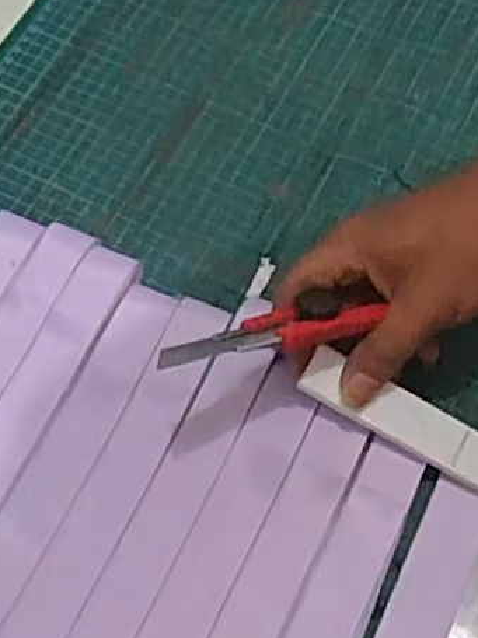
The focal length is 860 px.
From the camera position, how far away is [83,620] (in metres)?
0.423

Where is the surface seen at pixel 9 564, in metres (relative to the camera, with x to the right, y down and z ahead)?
(-0.115, 0.122, 0.429)

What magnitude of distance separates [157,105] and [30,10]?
12.2 cm

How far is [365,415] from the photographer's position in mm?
437

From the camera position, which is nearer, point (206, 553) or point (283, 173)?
point (206, 553)

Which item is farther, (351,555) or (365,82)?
(365,82)

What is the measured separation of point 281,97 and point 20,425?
263 millimetres

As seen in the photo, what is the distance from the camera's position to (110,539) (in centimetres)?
43.9

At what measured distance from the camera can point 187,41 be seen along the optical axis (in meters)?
0.566

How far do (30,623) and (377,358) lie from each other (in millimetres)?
213

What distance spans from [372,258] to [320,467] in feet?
0.367

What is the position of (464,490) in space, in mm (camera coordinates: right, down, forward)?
(113, 86, 446)

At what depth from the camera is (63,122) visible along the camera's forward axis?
21.44 inches

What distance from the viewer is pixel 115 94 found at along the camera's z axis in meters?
0.551

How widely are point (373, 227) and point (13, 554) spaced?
0.789 ft

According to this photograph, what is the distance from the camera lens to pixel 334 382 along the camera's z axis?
43.0 centimetres

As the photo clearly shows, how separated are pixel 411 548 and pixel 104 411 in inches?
6.76

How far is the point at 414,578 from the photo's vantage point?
0.434m

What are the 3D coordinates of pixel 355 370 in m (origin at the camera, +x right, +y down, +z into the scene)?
(0.056, 0.025, 0.428)

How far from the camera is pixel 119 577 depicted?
432mm
